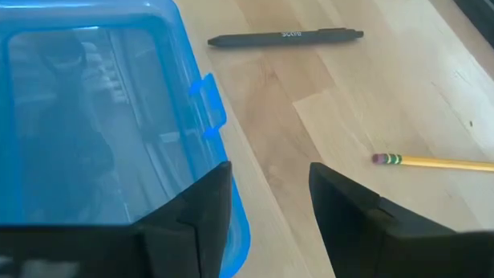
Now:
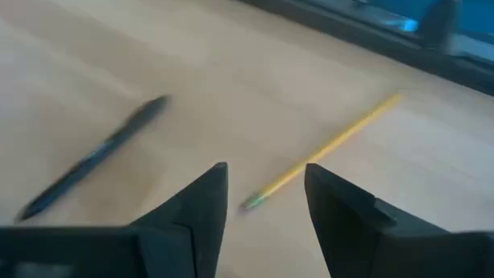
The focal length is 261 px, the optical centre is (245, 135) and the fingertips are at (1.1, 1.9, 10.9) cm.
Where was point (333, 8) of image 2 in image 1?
out of view
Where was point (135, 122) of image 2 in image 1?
[324, 36]
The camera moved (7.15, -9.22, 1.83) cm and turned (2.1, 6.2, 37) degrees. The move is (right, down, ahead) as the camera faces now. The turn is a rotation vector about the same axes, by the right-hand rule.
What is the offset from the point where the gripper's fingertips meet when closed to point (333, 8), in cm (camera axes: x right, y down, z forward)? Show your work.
Match in image 1: out of view, so can't triangulate
Depth by eye ≈ 27.9 cm
Right of the camera ≈ 9.5 cm
Down from the camera ≈ -13.7 cm
From the fingertips = (right, down, depth) − fingertips = (9.5, -13.7, 27.9) − (1.1, 1.9, 10.9) = (8.4, -15.6, 17.0) cm
If I closed now, would that point be between the fingertips? no
